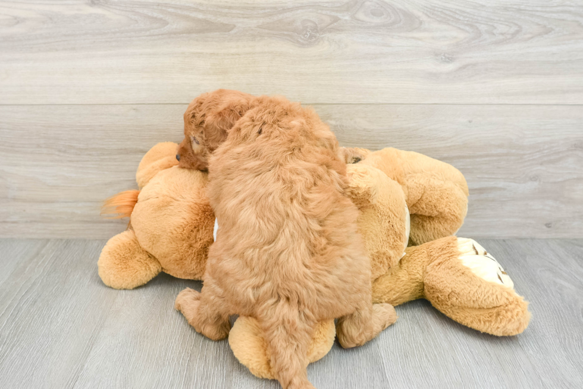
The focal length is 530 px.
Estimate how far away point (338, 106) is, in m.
0.79
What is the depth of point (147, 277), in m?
0.74
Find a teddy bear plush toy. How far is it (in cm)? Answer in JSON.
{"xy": [386, 229], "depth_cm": 66.2}
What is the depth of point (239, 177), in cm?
58.4
